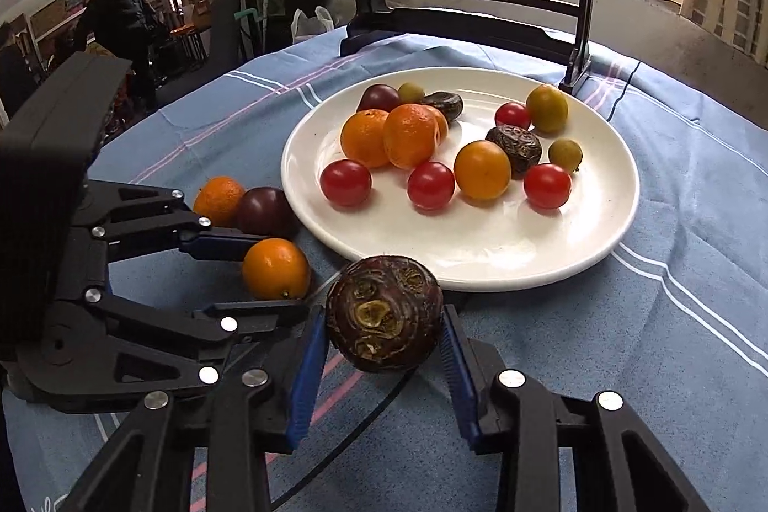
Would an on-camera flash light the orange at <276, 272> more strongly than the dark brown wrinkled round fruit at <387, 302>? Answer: no
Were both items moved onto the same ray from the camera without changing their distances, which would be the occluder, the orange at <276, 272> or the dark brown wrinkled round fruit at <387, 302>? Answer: the dark brown wrinkled round fruit
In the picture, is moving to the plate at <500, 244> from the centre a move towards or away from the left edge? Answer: away from
